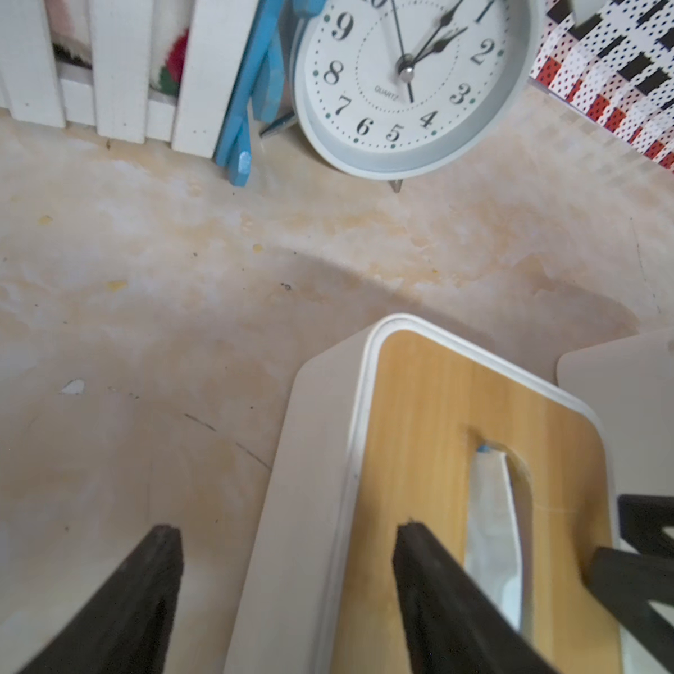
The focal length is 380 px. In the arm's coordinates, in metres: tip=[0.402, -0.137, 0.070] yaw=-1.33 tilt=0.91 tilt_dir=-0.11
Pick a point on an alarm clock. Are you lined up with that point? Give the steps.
Alarm clock: pixel (408, 73)
Where the gripper would land if lowered vertically: (223, 527)
Error right in the image ≈ 0.052 m
Error up in the image ≈ 0.170 m
Image right, in the arm's axes = (cos(yaw), sin(yaw)) = (cos(-1.33), sin(-1.33)) = (0.238, -0.971)
Image up, in the arm's axes = (-sin(yaw), cos(yaw)) = (0.971, 0.238)
Move = error right × image right + error up × image up = 0.052 × (0.238, -0.971) + 0.170 × (0.971, 0.238) = (0.177, -0.010) m
New position = tip + move = (0.402, -0.137) + (0.177, -0.010) = (0.579, -0.147) m
Length of the move = √(0.177² + (-0.010)²) = 0.177 m
Lined up (within 0.02 m)? 0.177 ≥ 0.02, so no
